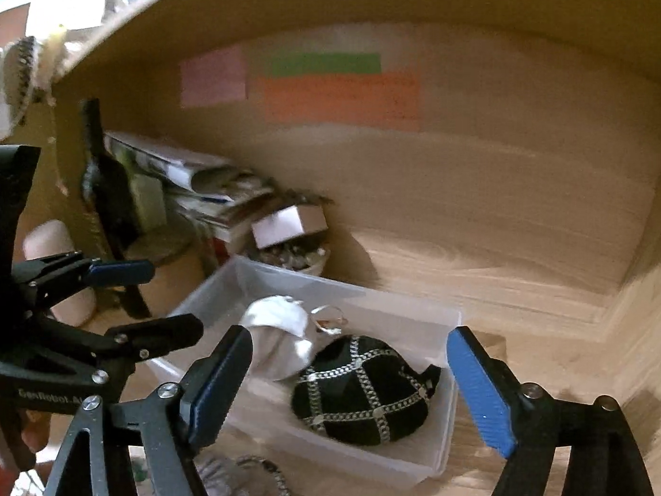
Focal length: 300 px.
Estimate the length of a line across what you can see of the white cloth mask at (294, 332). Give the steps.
True span ≈ 6.7 cm
Edge pixels: (289, 296), (301, 370)
Apparent span = √((301 − 289)² + (370 − 296)²) = 75 px
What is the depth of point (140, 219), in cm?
30.2
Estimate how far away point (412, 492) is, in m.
0.176
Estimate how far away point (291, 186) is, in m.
0.388
